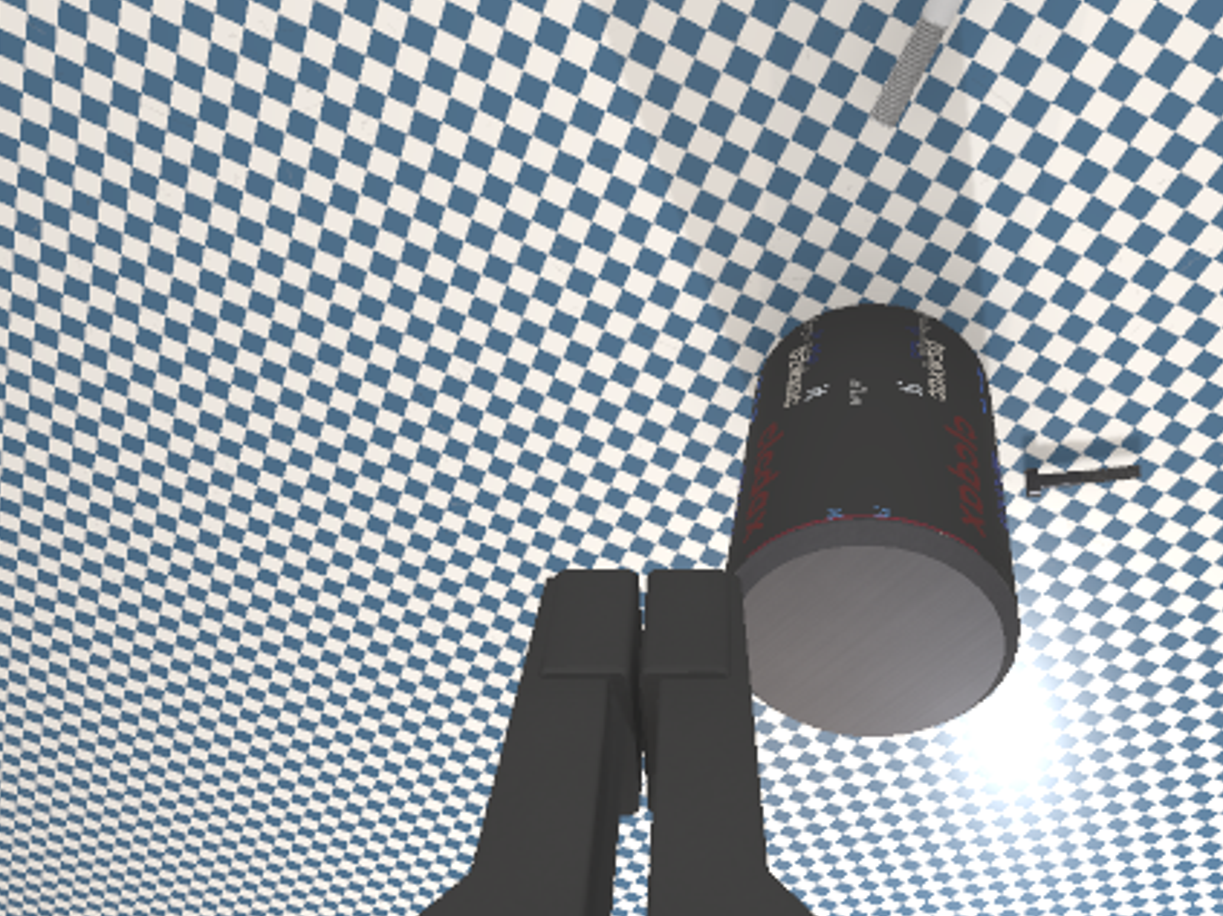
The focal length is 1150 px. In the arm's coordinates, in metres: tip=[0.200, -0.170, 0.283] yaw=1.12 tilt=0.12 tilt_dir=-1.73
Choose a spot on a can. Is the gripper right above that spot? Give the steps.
Can: at (874, 527)
Spot straight below the gripper: (771, 100)
Gap right in the image ≈ 0.034 m
Gap up in the image ≈ -0.058 m
Image right, in the arm's axes = (cos(yaw), sin(yaw)) = (cos(1.12), sin(1.12)) = (0.436, 0.900)
Image up, in the arm's axes = (-sin(yaw), cos(yaw)) = (-0.900, 0.436)
Move = gap right × image right + gap up × image up = 0.034 × (0.436, 0.900) + (-0.058) × (-0.900, 0.436) = (0.067, 0.005) m
Goal = tip + move = (0.200, -0.170) + (0.067, 0.005) = (0.267, -0.165) m
Length of the move = √(0.067² + 0.005²) = 0.067 m
Lined up (within 0.02 m)? 0.067 ≥ 0.02, so no
